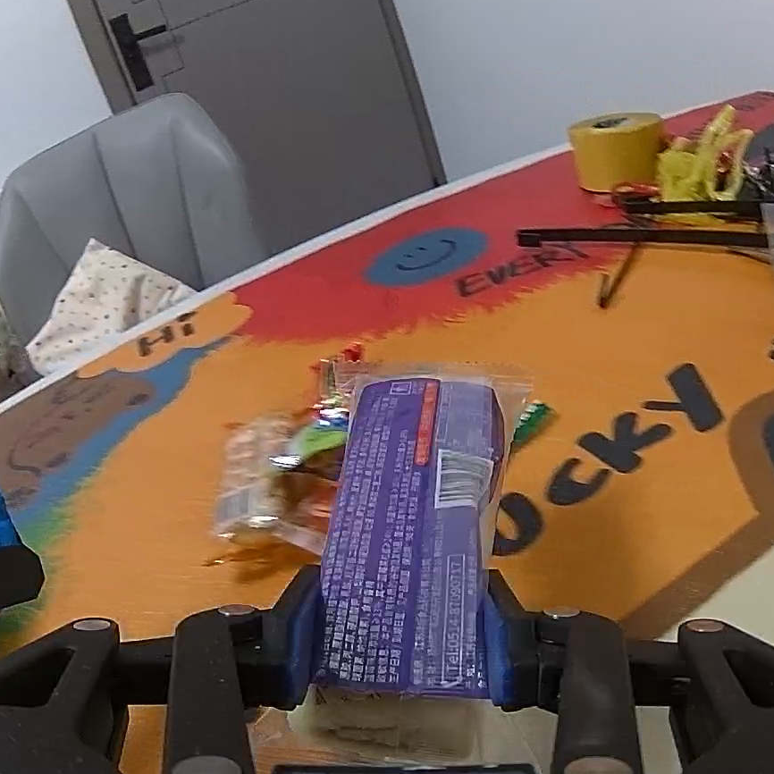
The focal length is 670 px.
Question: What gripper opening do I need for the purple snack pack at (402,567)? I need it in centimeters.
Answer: 3.3 cm

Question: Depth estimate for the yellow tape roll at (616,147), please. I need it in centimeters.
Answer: 46.6 cm

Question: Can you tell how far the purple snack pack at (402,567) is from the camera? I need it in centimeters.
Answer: 13.2 cm

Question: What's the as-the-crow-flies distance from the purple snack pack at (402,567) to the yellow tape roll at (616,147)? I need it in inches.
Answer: 17.4 in

